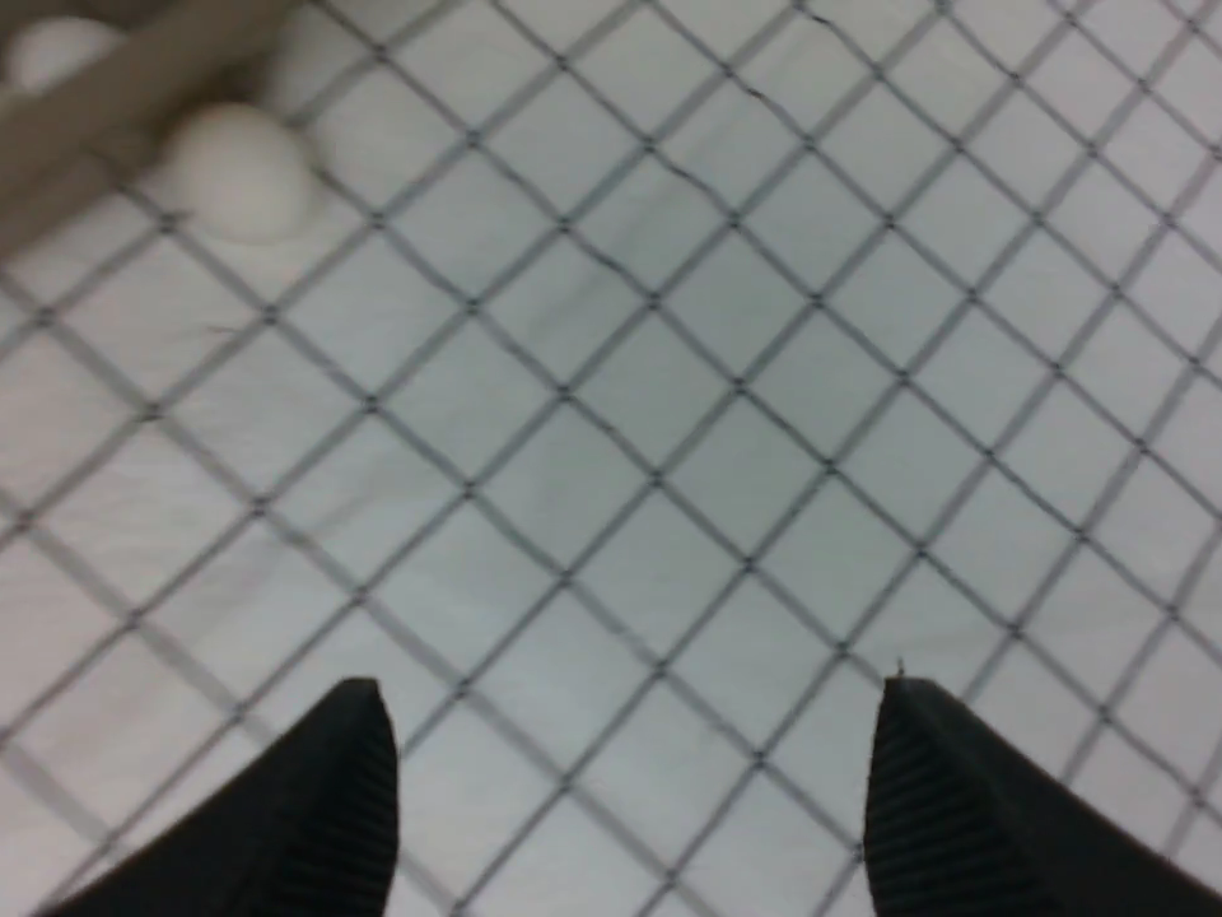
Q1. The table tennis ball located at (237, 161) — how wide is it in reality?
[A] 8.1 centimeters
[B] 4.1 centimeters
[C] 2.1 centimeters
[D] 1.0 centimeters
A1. B

